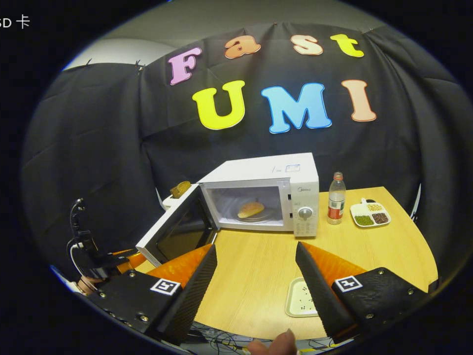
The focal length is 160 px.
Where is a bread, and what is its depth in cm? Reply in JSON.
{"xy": [251, 209], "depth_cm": 64.8}
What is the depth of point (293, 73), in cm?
62.7
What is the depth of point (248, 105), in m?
0.75
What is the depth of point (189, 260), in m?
0.11
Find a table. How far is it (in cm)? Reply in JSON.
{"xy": [253, 266], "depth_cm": 41.2}
